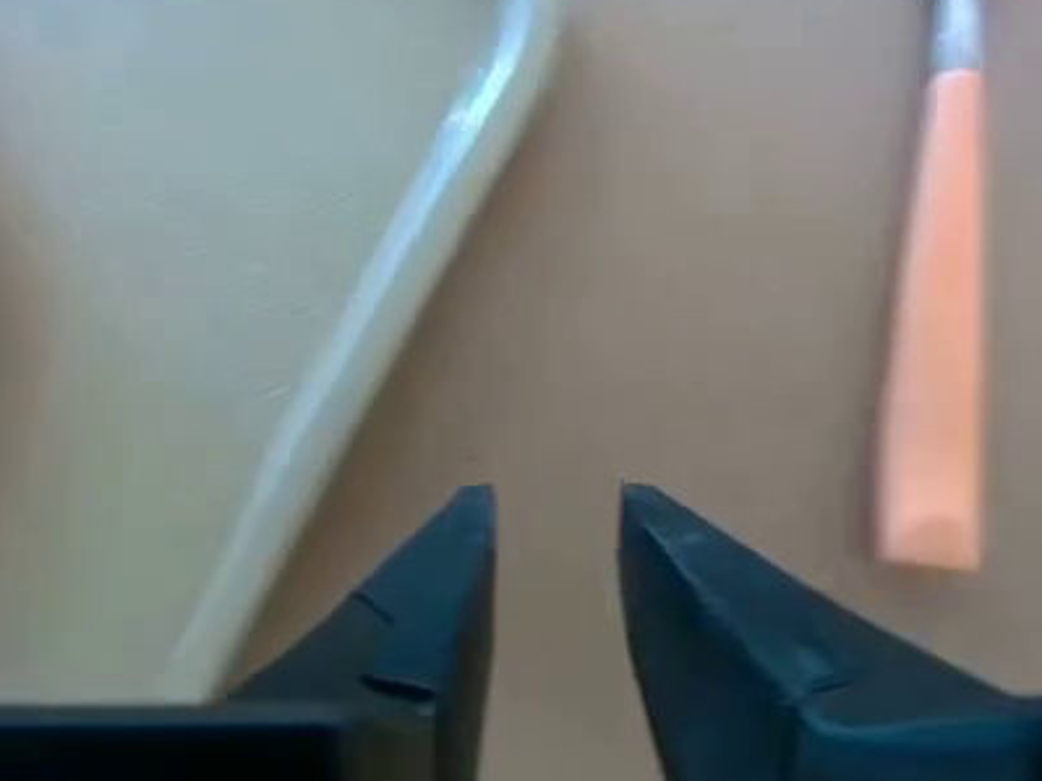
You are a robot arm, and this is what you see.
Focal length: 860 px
1. how long is the thin handle
4.5 inches.
2. The thin handle — depth?
7.2 inches.
